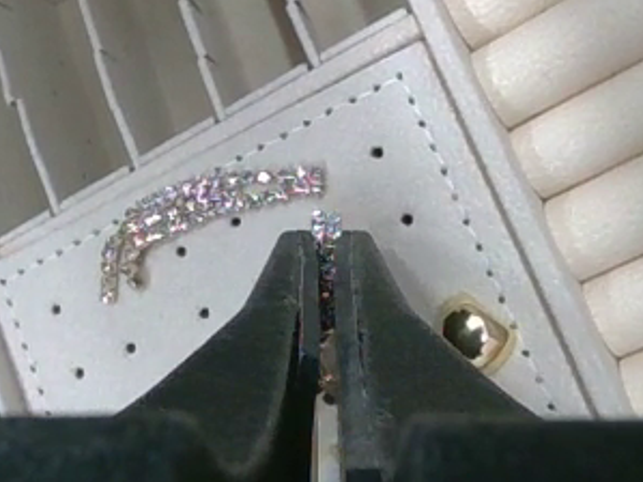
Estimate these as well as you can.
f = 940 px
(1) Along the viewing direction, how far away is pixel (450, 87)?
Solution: about 14.9cm
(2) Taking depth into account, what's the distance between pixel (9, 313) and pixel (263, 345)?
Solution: about 10.0cm
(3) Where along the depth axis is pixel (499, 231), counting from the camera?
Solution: about 14.9cm
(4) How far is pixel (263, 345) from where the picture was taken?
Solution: about 9.6cm
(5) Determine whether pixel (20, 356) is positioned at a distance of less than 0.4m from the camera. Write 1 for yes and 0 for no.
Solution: 1
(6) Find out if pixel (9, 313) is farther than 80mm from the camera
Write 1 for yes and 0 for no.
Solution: 1
